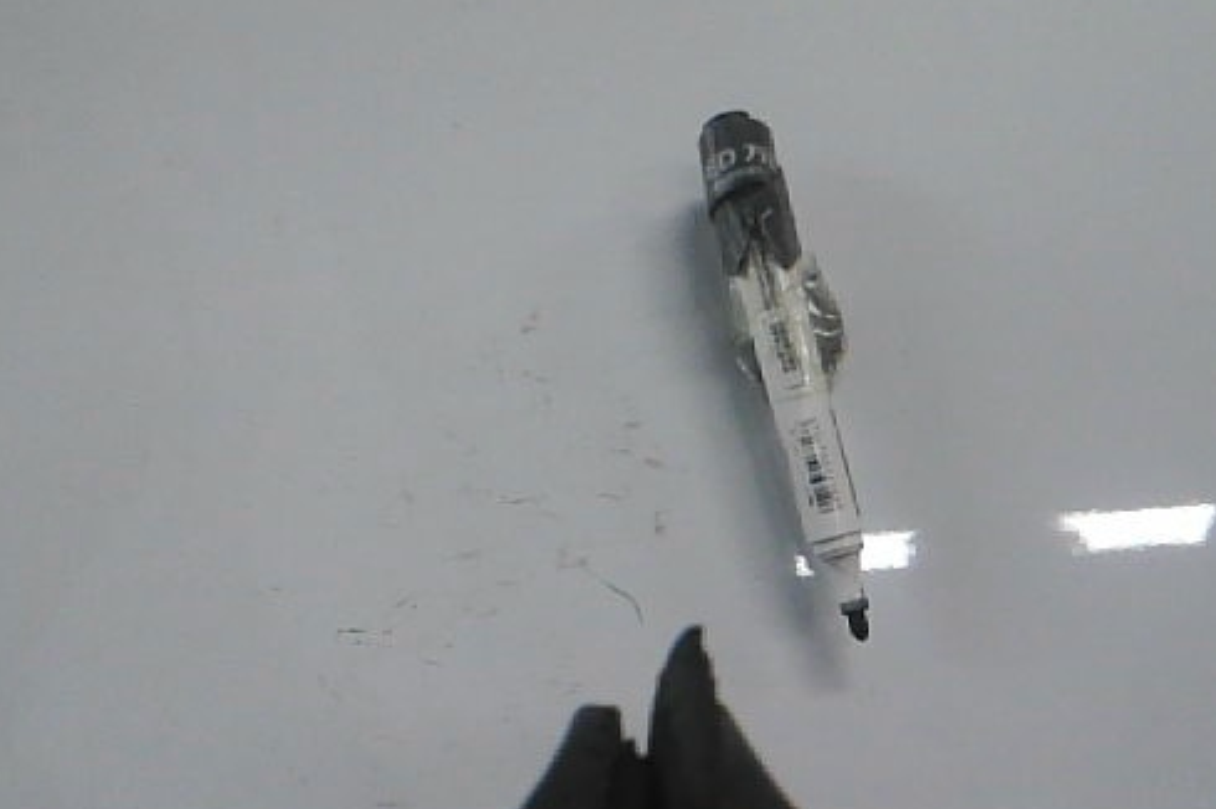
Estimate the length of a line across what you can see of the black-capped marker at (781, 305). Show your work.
True span: about 13.9 cm
Opposite edges: (733, 112), (865, 642)
Apparent span = sqrt((865 - 733)^2 + (642 - 112)^2) = 546 px
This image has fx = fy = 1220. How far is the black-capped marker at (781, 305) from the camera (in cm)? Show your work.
Depth = focal length * true span / apparent span = 1220 * 13.9 / 546 = 31.1 cm
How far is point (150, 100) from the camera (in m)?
0.36
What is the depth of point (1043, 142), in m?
0.34
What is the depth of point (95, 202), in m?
0.36
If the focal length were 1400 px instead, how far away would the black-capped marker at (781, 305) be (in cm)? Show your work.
Depth = focal length * true span / apparent span = 1400 * 13.9 / 546 = 35.6 cm
